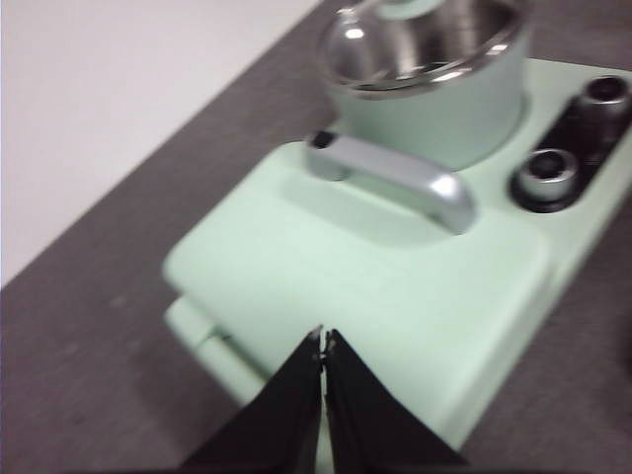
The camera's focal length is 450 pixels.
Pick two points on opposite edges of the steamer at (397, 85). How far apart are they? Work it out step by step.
True span: about 14.5 cm
Edge pixels: (328, 85), (522, 85)
Apparent span = 522 - 328 = 194 px
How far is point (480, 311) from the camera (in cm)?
25.2
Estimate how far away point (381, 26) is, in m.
0.396
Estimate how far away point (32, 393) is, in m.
0.463
